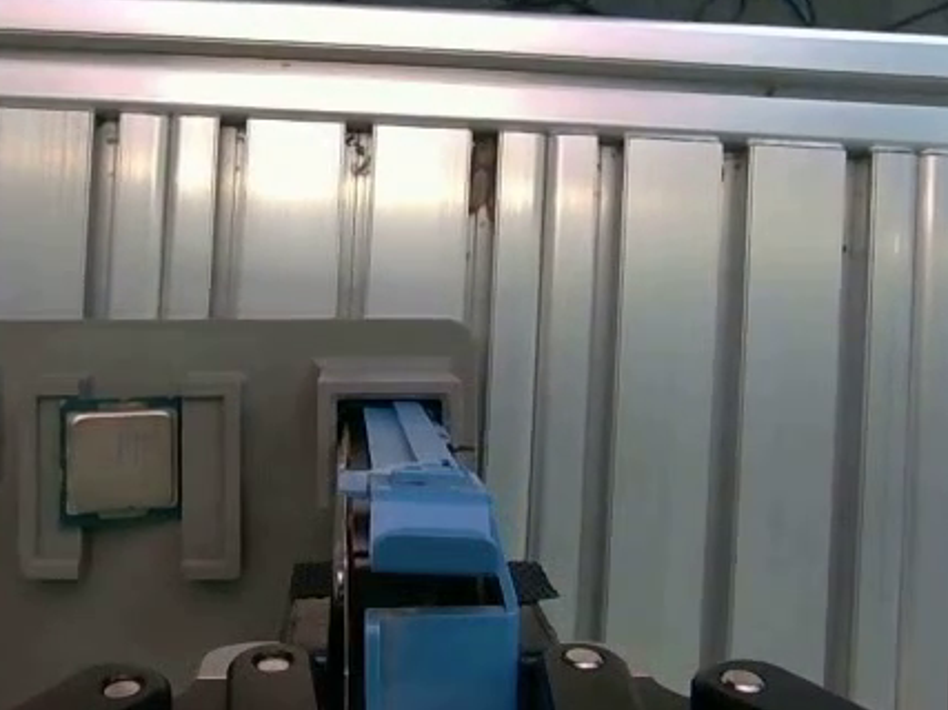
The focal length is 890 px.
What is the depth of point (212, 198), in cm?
27.9
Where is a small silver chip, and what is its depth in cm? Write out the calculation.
Location: (123, 451)
Opposite edges: (65, 461), (176, 461)
Size in the image = 176 − 65 = 111 px
True size ≈ 3.2 cm
Distance from the camera = focal length × true size / size in the image = 890 × 3.2 / 111 = 25.7 cm
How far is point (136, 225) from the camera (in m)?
0.28
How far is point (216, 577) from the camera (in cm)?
25.8
